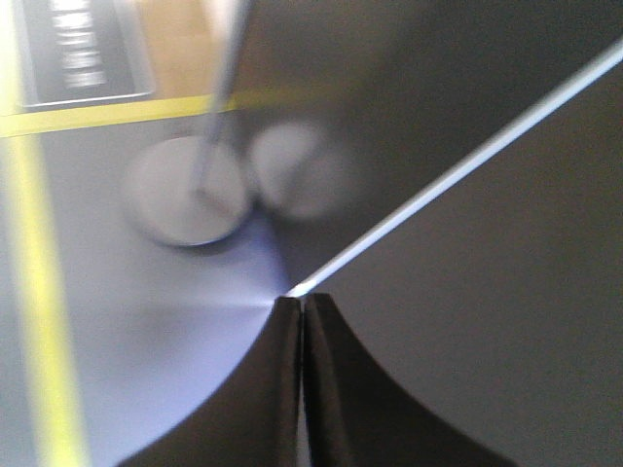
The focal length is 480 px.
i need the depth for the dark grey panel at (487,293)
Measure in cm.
50.3cm
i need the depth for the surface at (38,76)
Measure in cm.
128.4cm
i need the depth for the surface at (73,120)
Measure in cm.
126.3cm
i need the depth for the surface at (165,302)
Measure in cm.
111.9cm
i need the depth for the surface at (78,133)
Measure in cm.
125.3cm
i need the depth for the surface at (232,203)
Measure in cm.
121.9cm
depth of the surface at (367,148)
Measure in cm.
67.0cm
